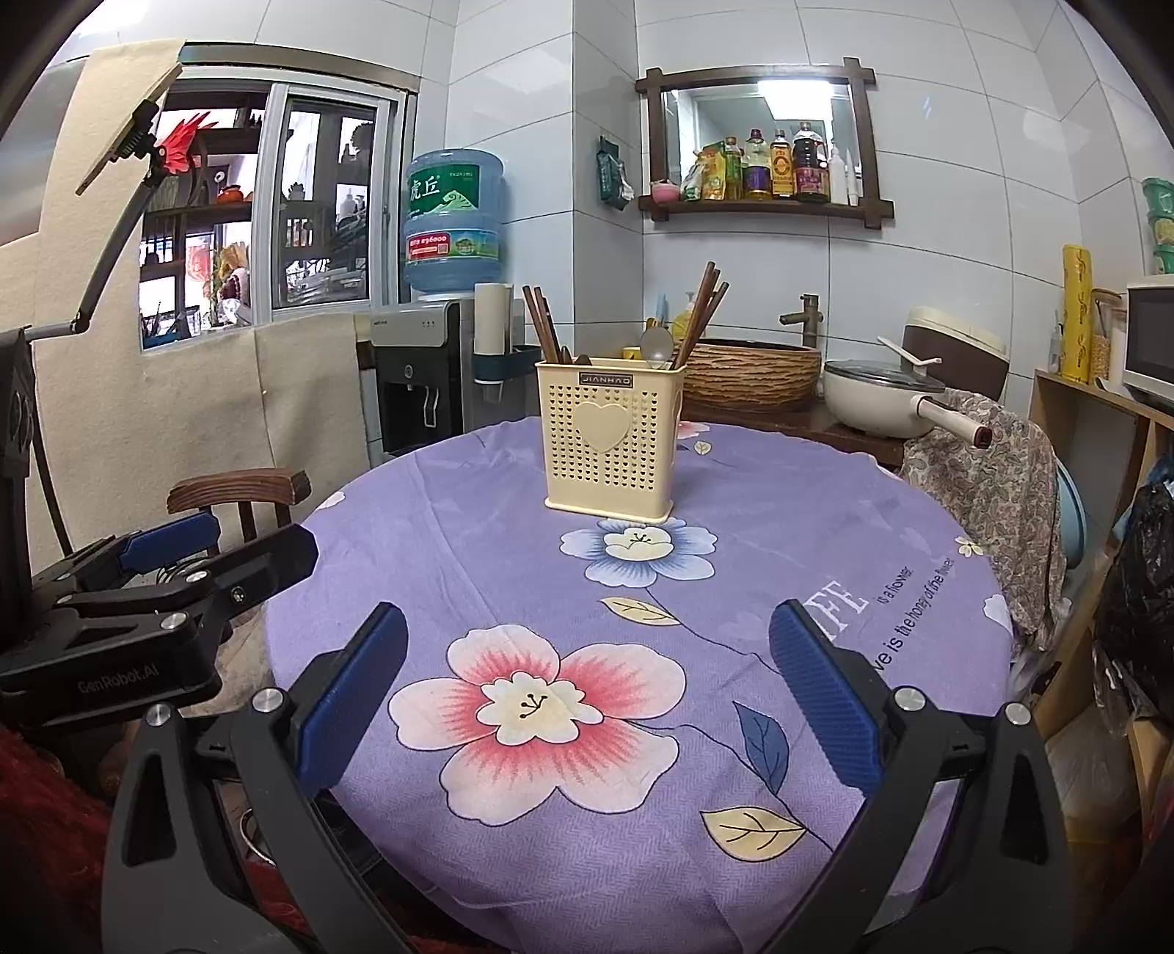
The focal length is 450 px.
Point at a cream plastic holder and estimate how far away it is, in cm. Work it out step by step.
Location: (609, 415)
Opposite edges: (543, 432), (675, 444)
Size in the image = √((675 - 543)² + (444 - 432)²) = 133 px
True size ≈ 13.4 cm
Distance = focal length × true size / size in the image = 450 × 13.4 / 133 = 45.3 cm
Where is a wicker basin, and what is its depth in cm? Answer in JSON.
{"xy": [743, 376], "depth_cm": 89.1}
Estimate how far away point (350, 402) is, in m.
1.10
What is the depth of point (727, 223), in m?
1.17
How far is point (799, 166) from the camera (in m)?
0.91
